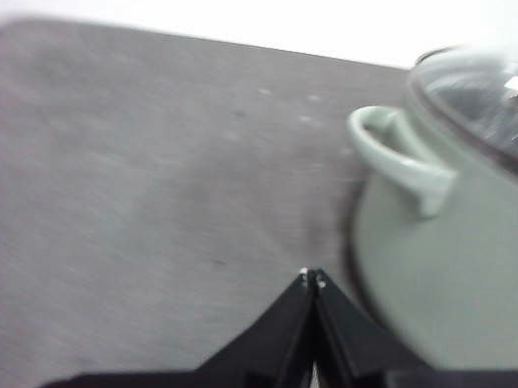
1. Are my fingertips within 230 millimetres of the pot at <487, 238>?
Yes.
